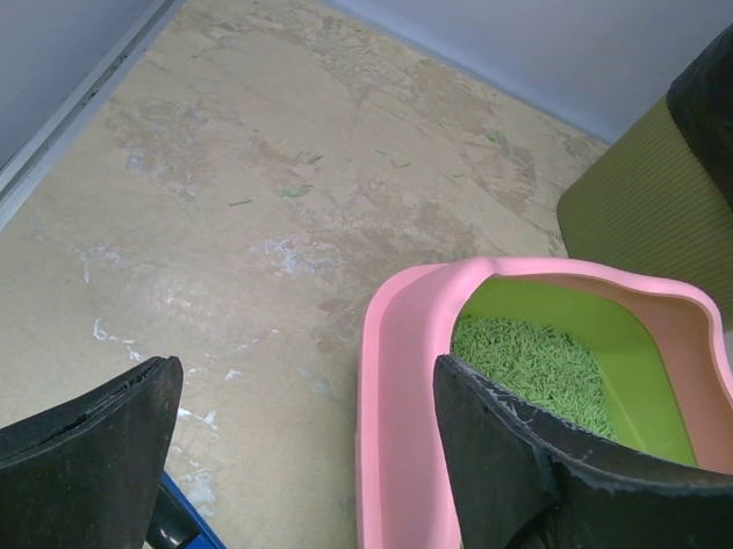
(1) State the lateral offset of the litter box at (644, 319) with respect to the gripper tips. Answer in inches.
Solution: Right: 10.2 inches.
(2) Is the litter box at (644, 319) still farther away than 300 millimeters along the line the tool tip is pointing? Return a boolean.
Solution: False
